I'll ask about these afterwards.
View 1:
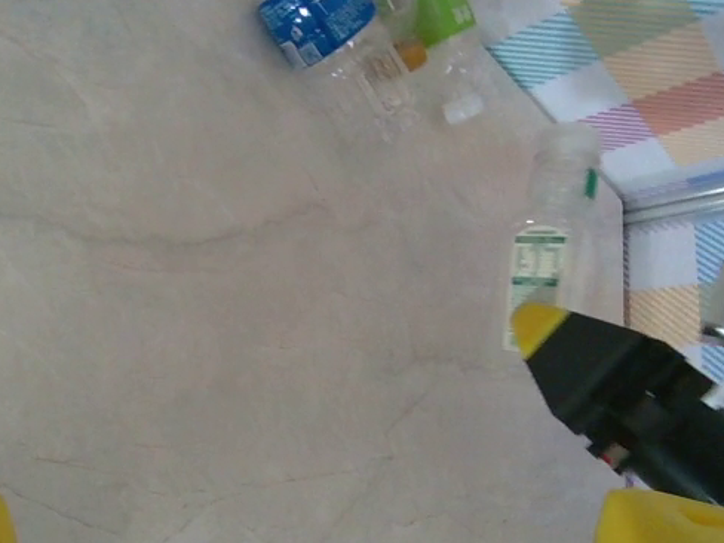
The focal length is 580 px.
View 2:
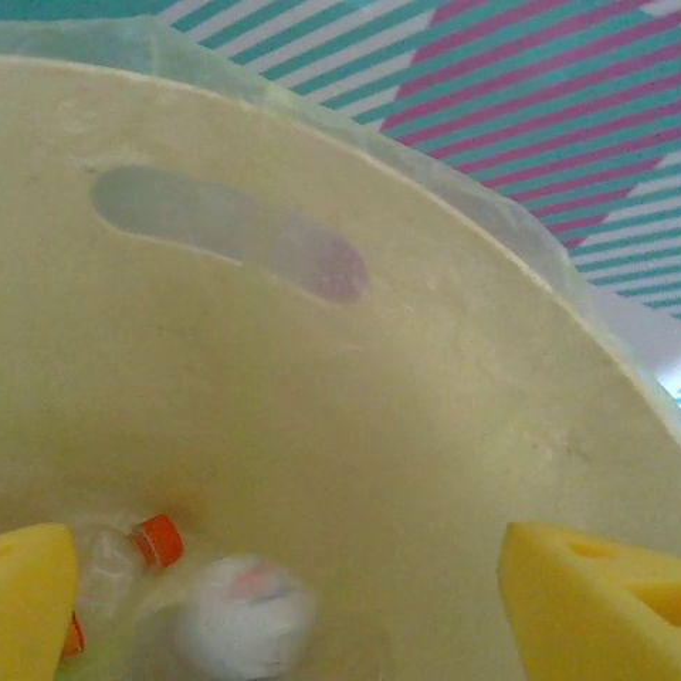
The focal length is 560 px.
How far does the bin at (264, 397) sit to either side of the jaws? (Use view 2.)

0.8 cm to the left

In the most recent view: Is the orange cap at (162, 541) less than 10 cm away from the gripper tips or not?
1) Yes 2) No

2)

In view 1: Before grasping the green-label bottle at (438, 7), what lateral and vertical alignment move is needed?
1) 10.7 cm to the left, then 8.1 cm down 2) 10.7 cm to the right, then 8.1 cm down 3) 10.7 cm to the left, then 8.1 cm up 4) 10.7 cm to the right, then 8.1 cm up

4)

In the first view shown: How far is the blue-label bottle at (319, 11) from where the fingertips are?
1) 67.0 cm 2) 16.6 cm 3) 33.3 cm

3)

